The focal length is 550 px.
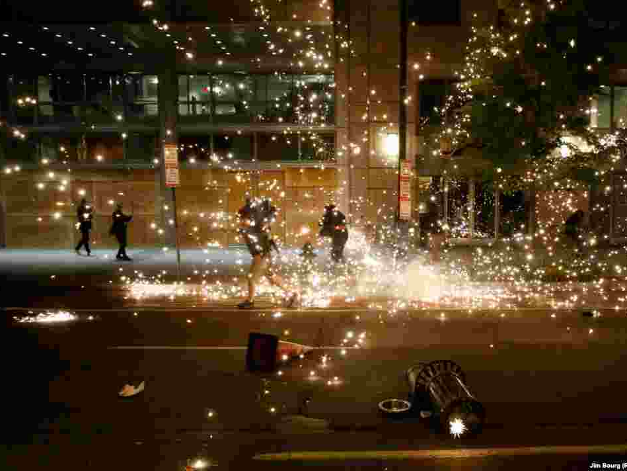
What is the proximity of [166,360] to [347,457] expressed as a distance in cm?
330

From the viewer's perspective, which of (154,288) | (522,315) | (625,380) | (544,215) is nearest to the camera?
(625,380)

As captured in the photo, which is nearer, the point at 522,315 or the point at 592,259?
the point at 522,315

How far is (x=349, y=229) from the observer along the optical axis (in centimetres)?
1694

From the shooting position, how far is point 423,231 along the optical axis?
57.9 feet

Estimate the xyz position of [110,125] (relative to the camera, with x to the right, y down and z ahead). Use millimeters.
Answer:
(-6799, -3676, 18262)

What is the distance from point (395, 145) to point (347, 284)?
6438 mm

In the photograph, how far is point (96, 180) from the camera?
18.5 metres

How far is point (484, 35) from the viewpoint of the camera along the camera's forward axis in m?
13.0

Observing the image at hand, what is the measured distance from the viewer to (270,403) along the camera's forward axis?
17.8 ft

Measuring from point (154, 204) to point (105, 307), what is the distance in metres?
8.88

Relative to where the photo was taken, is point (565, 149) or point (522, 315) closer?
point (522, 315)

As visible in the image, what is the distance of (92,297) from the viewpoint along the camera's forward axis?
11060mm

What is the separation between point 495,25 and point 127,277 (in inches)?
453

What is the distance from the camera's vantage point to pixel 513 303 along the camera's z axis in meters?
9.98

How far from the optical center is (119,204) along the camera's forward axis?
15622mm

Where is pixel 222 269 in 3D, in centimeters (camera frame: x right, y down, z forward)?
(-237, 89, 1431)

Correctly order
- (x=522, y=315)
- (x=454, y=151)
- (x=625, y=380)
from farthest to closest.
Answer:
(x=454, y=151), (x=522, y=315), (x=625, y=380)

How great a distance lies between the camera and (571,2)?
38.8ft

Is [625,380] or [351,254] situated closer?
[625,380]

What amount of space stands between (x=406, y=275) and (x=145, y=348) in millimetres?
7088

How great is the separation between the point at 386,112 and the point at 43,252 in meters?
11.9

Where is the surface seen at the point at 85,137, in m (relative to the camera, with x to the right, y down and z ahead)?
(-7.69, -3.31, 18.43)
